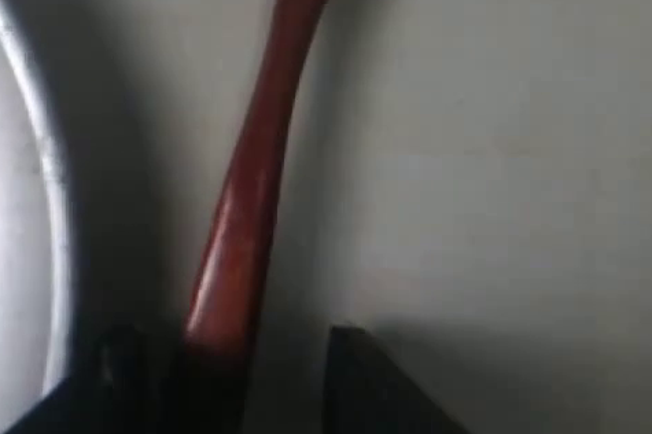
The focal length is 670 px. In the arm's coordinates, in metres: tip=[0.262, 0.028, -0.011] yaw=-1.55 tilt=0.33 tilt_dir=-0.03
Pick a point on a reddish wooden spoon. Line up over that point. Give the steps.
Reddish wooden spoon: at (206, 385)
Going straight down, the gripper lands at: (239, 375)
Offset right in the image ≈ -0.006 m
Offset up in the image ≈ 0.001 m
Image right, in the arm's axes = (cos(yaw), sin(yaw)) = (cos(-1.55), sin(-1.55)) = (0.021, -1.000)
Image up, in the arm's axes = (-sin(yaw), cos(yaw)) = (1.000, 0.021)
Move = offset right · image right + offset up · image up = -0.006 · (0.021, -1.000) + 0.001 · (1.000, 0.021) = (0.001, 0.006) m
Target = tip + move = (0.262, 0.028) + (0.001, 0.006) = (0.263, 0.034) m
Length of the move = √(0.001² + 0.006²) = 0.006 m
Lined up before the move (within 0.02 m)? 0.006 < 0.02, so yes
